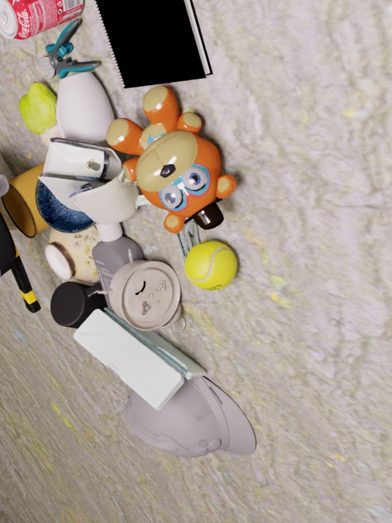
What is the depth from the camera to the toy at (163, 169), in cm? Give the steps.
Edges: (143, 107), (222, 218)
Actual size across the view ~ 16.2 cm
Size in the image = sqrt((222 - 143)**2 + (218 - 107)**2) = 136 px
Focal length ~ 670 px
Distance = focal length * actual size / size in the image = 670 * 16.2 / 136 = 79.8 cm
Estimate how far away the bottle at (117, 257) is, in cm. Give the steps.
Edges: (120, 223), (107, 305)
Actual size across the view ~ 13.2 cm
Size in the image = sqrt((120 - 107)**2 + (305 - 223)**2) = 83 px
Distance = focal length * actual size / size in the image = 670 * 13.2 / 83 = 106.6 cm
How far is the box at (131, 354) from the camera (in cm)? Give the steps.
Edges: (92, 312), (179, 388)
Actual size across the view ~ 18.9 cm
Size in the image = sqrt((179 - 92)**2 + (388 - 312)**2) = 116 px
Distance = focal length * actual size / size in the image = 670 * 18.9 / 116 = 109.2 cm
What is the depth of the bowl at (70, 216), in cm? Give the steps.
Edges: (38, 182), (103, 182)
Actual size across the view ~ 10.0 cm
Size in the image = 103 - 38 = 65 px
Distance = focal length * actual size / size in the image = 670 * 10.0 / 65 = 103.1 cm
